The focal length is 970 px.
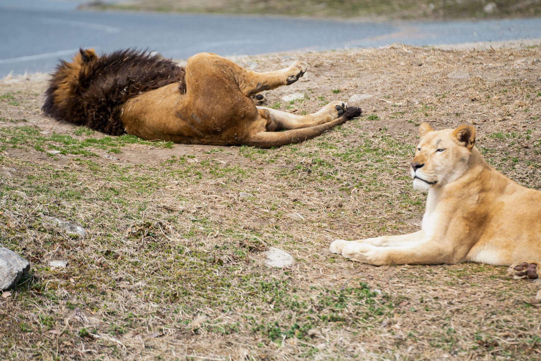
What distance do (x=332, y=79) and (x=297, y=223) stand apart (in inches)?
272

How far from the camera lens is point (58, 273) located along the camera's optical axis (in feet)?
21.1

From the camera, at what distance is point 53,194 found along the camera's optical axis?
26.0 ft

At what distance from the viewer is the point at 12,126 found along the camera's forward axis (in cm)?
1220

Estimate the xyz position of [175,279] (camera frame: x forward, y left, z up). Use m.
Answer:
(6.49, 0.64, -0.66)

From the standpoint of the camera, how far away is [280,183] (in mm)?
9383

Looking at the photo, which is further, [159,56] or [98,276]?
[159,56]

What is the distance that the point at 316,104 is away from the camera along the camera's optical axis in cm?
1292

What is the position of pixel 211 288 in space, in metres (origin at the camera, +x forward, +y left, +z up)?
(6.37, 0.39, -0.71)

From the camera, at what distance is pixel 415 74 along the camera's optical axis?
45.5 feet

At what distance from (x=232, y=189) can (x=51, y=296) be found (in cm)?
320

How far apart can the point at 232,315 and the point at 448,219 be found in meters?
1.76

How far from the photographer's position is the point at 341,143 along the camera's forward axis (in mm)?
10875

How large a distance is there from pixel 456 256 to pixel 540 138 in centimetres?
357

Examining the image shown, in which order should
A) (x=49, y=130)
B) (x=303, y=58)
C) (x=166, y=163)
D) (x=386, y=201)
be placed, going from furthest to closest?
(x=303, y=58) > (x=49, y=130) > (x=166, y=163) > (x=386, y=201)

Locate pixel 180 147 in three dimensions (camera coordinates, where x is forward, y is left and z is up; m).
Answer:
(11.40, 1.06, 0.39)

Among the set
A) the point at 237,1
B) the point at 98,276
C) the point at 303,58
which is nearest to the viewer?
the point at 98,276

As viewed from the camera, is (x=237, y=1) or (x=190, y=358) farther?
(x=237, y=1)

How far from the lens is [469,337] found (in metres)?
5.42

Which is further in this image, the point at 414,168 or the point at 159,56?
the point at 159,56

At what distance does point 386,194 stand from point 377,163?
3.46ft

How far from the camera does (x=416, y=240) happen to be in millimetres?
7176

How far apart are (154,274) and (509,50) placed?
401 inches
